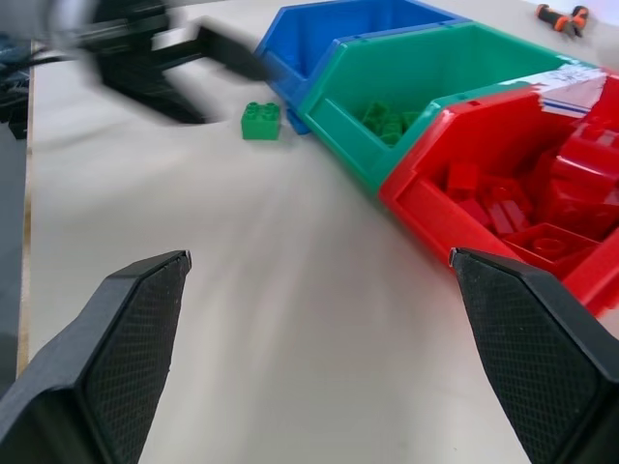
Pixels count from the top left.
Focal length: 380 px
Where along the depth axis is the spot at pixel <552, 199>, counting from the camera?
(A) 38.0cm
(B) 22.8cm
(B)
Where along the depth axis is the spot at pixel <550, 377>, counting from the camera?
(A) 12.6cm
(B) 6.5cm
(B)
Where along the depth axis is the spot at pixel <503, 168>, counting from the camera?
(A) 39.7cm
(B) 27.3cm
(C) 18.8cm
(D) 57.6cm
(B)
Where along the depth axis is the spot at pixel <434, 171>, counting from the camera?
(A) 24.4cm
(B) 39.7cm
(A)
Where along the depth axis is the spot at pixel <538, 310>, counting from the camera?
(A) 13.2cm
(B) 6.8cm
(B)
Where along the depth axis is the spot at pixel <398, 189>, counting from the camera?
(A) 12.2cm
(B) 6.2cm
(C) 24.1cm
(C)
